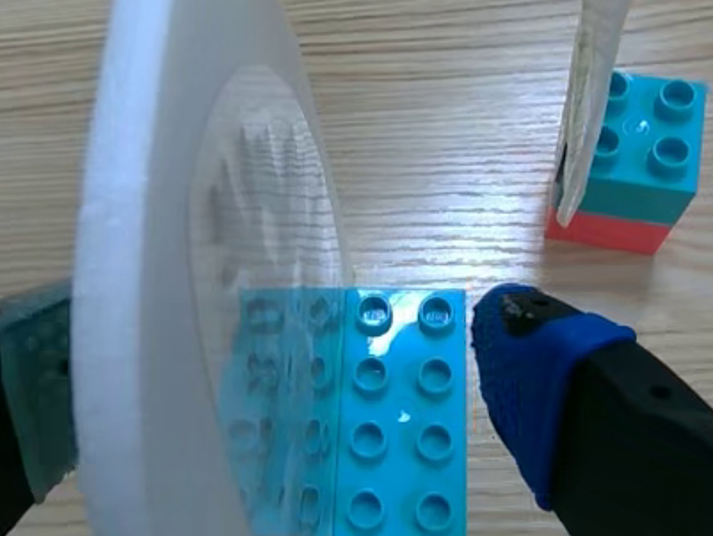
**Question:** Please tell me whether the spot at pixel (544, 9) or the teal-and-red brick near (646, 152) is farther from the camera.
**Answer:** That's the spot at pixel (544, 9).

**Question:** The spot at pixel (438, 8) — depth (m)?
**Answer:** Looks like 0.248 m.

**Question:** depth from camera for the spot at pixel (379, 499)
I need it in m.
**Answer:** It's 0.161 m away.

**Question:** What's the camera depth reading for the spot at pixel (8, 203) (m)?
**Answer:** That's 0.237 m.

**Question:** Figure out whether the spot at pixel (335, 63) or the spot at pixel (589, 275) is nearer the camera.
**Answer:** The spot at pixel (589, 275) is closest.

**Question:** If you measured straight from the teal-and-red brick near (646, 152) to the spot at pixel (335, 63) with a ruler, what would you get (m)?
**Answer:** They're about 0.115 m apart.

